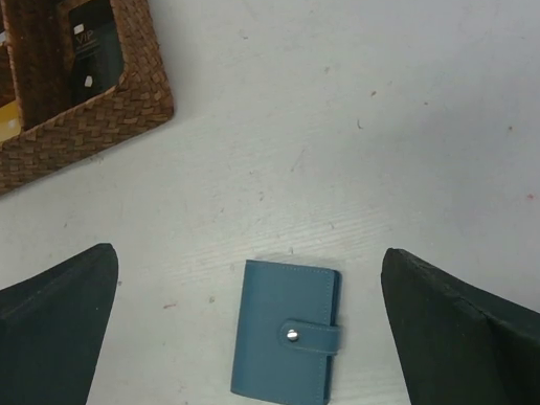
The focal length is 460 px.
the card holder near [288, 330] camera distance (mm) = 342
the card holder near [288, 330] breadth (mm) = 79
